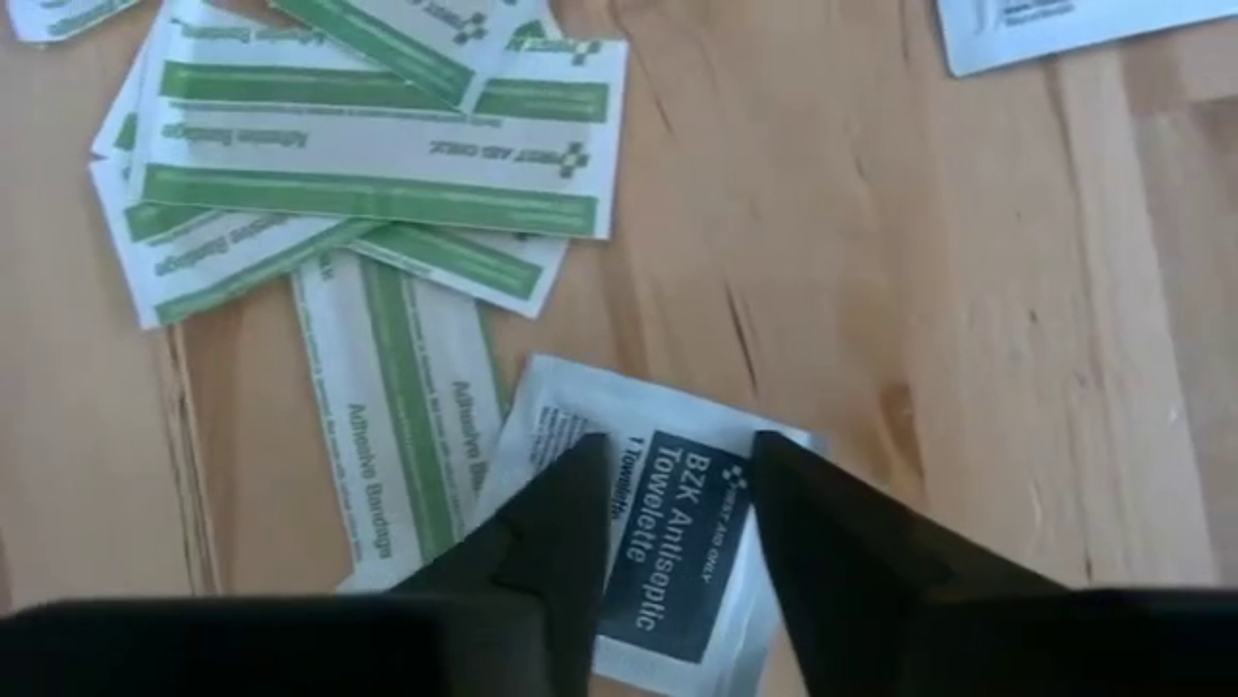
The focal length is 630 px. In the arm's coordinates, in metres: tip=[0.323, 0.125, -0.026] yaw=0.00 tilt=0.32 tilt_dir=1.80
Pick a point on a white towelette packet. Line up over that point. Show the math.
White towelette packet: pixel (666, 523)
Going straight down, the gripper lands at: (690, 456)
Offset right in the image ≈ -0.004 m
Offset up in the image ≈ -0.012 m
Image right, in the arm's axes = (cos(yaw), sin(yaw)) = (cos(0.00), sin(0.00)) = (1.000, 0.000)
Image up, in the arm's axes = (-sin(yaw), cos(yaw)) = (0.000, 1.000)
Move = offset right × image right + offset up × image up = -0.004 × (1.000, 0.000) + (-0.012) × (0.000, 1.000) = (-0.004, -0.012) m
New position = tip + move = (0.323, 0.125) + (-0.004, -0.012) = (0.319, 0.113) m
Distance to move = √((-0.004)² + (-0.012)²) = 0.013 m
Lined up already (within 0.02 m)? 0.013 < 0.02, so yes
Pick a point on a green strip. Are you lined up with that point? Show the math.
Green strip: pixel (397, 378)
Going straight down, the gripper lands at: (690, 456)
Offset right in the image ≈ -0.053 m
Offset up in the image ≈ 0.013 m
Image right, in the arm's axes = (cos(yaw), sin(yaw)) = (cos(0.00), sin(0.00)) = (1.000, 0.000)
Image up, in the arm's axes = (-sin(yaw), cos(yaw)) = (0.000, 1.000)
Move = offset right × image right + offset up × image up = -0.053 × (1.000, 0.000) + 0.013 × (0.000, 1.000) = (-0.053, 0.013) m
New position = tip + move = (0.323, 0.125) + (-0.053, 0.013) = (0.270, 0.138) m
Distance to move = √((-0.053)² + 0.013²) = 0.055 m
Lined up (within 0.02 m)? 0.055 ≥ 0.02, so no
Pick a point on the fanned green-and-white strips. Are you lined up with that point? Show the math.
Fanned green-and-white strips: pixel (368, 144)
Going straight down, the gripper lands at: (690, 456)
Offset right in the image ≈ -0.057 m
Offset up in the image ≈ 0.054 m
Image right, in the arm's axes = (cos(yaw), sin(yaw)) = (cos(0.00), sin(0.00)) = (1.000, 0.000)
Image up, in the arm's axes = (-sin(yaw), cos(yaw)) = (0.000, 1.000)
Move = offset right × image right + offset up × image up = -0.057 × (1.000, 0.000) + 0.054 × (0.000, 1.000) = (-0.057, 0.054) m
New position = tip + move = (0.323, 0.125) + (-0.057, 0.054) = (0.266, 0.179) m
Distance to move = √((-0.057)² + 0.054²) = 0.079 m
Lined up (within 0.02 m)? 0.079 ≥ 0.02, so no
